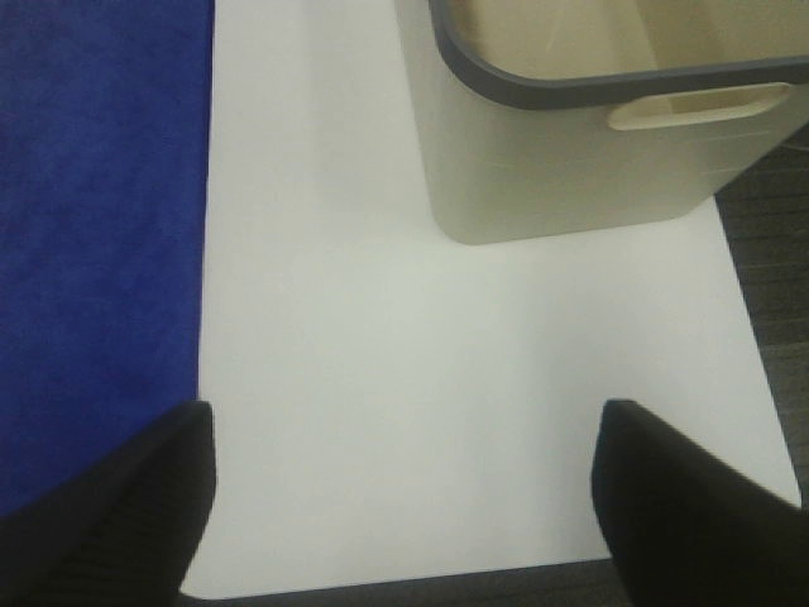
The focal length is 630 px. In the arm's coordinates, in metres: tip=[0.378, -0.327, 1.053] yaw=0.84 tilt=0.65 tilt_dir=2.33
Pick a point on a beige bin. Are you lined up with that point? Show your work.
Beige bin: at (569, 166)
Where the gripper would land if lowered straight down: (364, 459)
Gap right in the image ≈ 0.114 m
Gap up in the image ≈ 0.162 m
Image right, in the arm's axes = (cos(yaw), sin(yaw)) = (cos(0.84), sin(0.84)) = (0.667, 0.745)
Image up, in the arm's axes = (-sin(yaw), cos(yaw)) = (-0.745, 0.667)
Move = gap right * image right + gap up * image up = 0.114 * (0.667, 0.745) + 0.162 * (-0.745, 0.667) = (-0.045, 0.193) m
Target = tip + move = (0.378, -0.327) + (-0.045, 0.193) = (0.333, -0.134) m
Length of the move = sqrt((-0.045)^2 + 0.193^2) = 0.198 m
Lined up (within 0.02 m)? 0.198 >= 0.02, so no
